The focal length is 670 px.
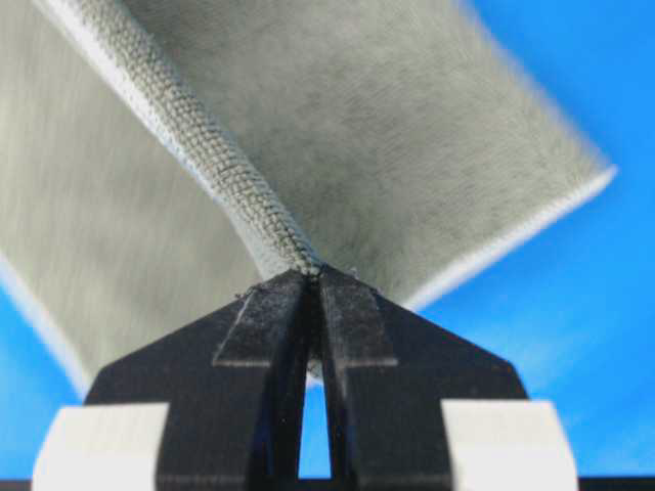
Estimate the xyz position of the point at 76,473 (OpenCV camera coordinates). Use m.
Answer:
(-0.027, 0.024, 0.072)

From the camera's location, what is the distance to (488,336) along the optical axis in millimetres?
258

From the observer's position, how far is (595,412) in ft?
0.839

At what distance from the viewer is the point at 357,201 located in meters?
0.233

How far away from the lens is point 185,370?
8.8 cm

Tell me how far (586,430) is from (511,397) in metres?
0.199

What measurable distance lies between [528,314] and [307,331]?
5.56 inches

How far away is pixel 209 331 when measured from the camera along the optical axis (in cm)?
10.3

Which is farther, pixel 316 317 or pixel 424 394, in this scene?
pixel 316 317

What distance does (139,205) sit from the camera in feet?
0.780

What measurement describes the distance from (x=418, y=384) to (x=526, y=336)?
18.7 centimetres

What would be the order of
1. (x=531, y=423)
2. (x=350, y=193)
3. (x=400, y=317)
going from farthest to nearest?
(x=350, y=193) → (x=400, y=317) → (x=531, y=423)

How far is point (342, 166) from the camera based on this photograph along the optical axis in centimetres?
23.3

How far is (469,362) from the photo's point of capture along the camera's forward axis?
8.9 centimetres

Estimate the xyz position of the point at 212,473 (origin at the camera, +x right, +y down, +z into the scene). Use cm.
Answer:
(-1.3, 2.5, 7.7)

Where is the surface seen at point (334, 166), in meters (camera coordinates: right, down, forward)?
(0.004, -0.031, 0.232)

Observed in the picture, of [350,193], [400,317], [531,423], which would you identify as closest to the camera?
[531,423]

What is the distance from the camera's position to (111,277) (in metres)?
0.238

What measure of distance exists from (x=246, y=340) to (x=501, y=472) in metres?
0.042

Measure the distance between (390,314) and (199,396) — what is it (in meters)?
0.041

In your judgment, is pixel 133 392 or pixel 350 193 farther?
pixel 350 193

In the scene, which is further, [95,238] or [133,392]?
[95,238]
